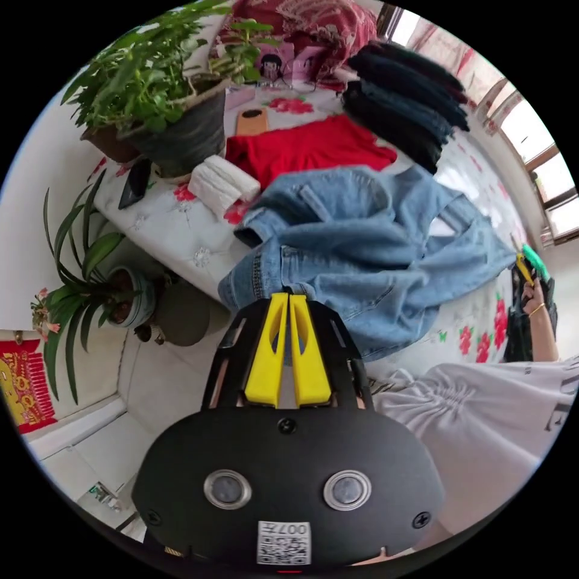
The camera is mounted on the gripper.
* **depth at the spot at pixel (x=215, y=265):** 27 centimetres
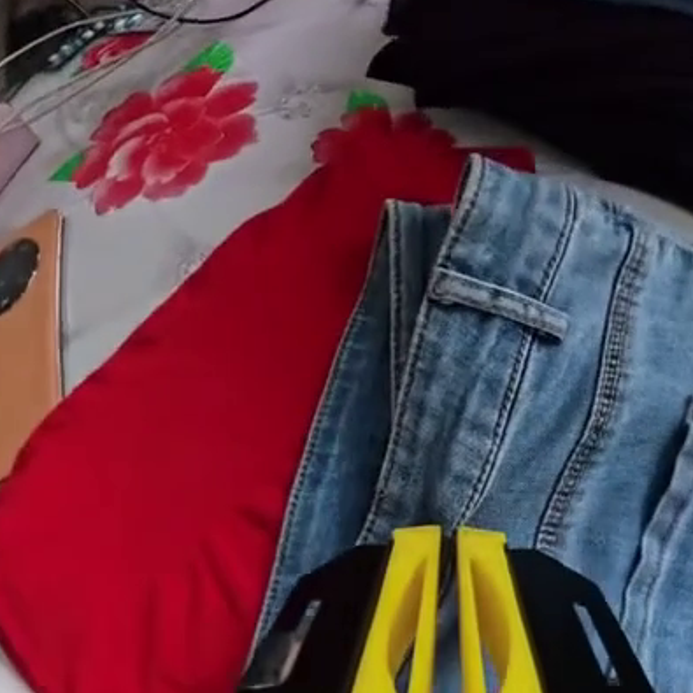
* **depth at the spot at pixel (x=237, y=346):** 25 centimetres
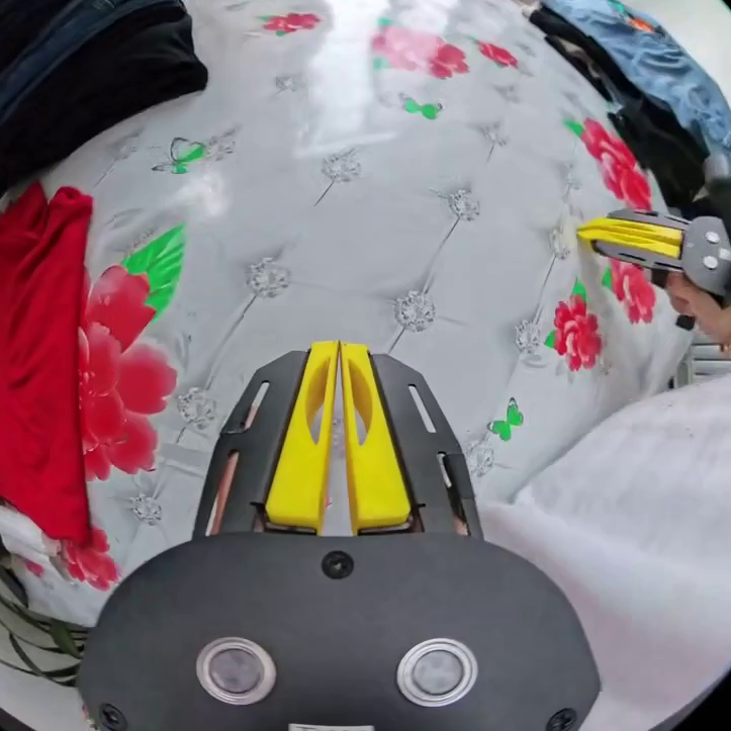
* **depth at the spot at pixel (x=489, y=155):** 25 centimetres
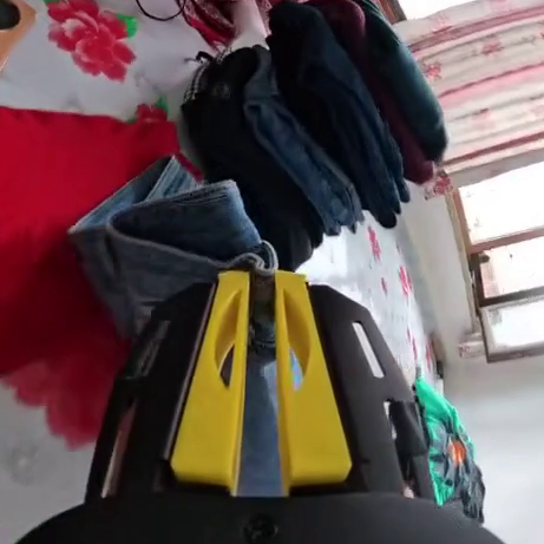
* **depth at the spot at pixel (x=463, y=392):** 243 centimetres
